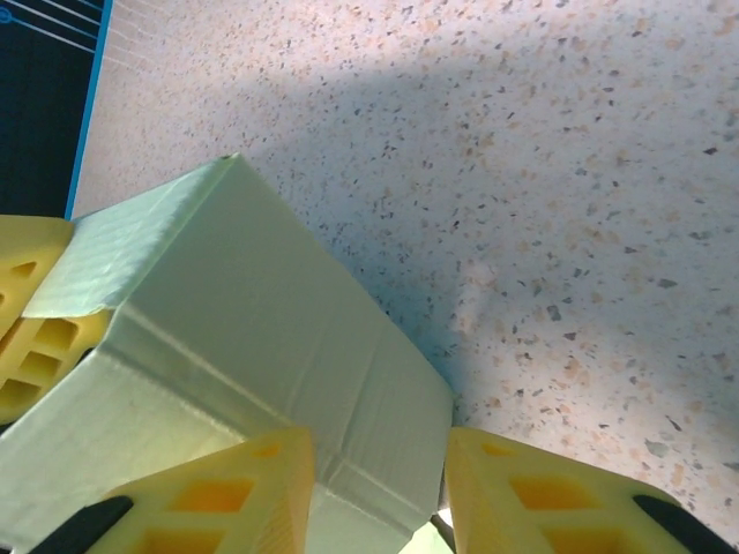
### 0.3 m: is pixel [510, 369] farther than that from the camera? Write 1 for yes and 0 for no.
0

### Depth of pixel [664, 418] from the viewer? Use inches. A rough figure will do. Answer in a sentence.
The distance from the camera to pixel [664, 418] is 4 in.

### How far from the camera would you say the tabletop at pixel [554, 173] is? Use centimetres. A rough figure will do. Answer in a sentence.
The z-distance from the camera to the tabletop at pixel [554, 173] is 13 cm.

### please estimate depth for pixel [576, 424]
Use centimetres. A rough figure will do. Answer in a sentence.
Seen from the camera, pixel [576, 424] lies at a depth of 12 cm.

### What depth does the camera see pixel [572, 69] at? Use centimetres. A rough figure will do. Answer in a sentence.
Pixel [572, 69] appears at a camera distance of 13 cm.

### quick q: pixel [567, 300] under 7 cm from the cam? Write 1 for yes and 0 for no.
0

